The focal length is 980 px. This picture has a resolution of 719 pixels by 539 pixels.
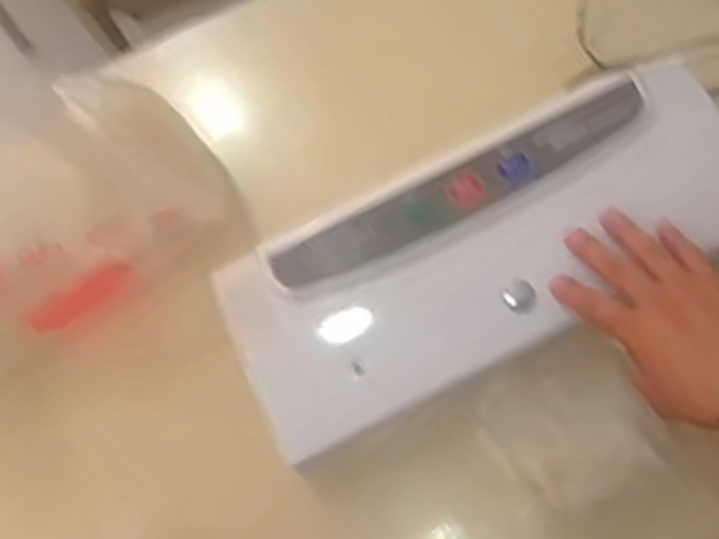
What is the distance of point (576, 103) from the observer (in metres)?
0.661

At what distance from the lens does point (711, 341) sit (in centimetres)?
58.3

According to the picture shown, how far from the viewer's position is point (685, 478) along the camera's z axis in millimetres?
650

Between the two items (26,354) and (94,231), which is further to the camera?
(26,354)

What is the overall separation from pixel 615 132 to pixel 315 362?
0.258m

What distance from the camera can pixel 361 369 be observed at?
2.202ft

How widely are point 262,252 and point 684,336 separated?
0.935ft

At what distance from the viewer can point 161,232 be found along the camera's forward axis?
0.719 m

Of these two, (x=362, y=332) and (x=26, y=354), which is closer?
(x=362, y=332)

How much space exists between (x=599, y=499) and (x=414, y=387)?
147mm

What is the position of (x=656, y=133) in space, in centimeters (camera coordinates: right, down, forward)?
(20.6, -9.3, 65.8)

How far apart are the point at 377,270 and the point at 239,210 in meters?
0.136

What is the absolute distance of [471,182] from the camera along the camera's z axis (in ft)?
2.193

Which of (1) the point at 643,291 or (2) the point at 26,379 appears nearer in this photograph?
(1) the point at 643,291

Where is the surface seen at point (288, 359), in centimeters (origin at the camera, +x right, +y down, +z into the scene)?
(-4.6, 5.9, 67.7)

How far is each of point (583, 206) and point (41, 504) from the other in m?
0.427

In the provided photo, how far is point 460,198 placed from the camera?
0.670 m

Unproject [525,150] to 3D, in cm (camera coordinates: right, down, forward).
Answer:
(11.4, -8.2, 66.8)

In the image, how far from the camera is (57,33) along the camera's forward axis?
1567mm

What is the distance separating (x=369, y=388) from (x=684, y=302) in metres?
0.216

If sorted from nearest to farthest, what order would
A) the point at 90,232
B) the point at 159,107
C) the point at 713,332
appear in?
the point at 713,332, the point at 90,232, the point at 159,107

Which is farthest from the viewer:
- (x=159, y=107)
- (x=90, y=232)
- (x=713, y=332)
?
(x=159, y=107)

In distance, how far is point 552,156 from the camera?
26.17 inches
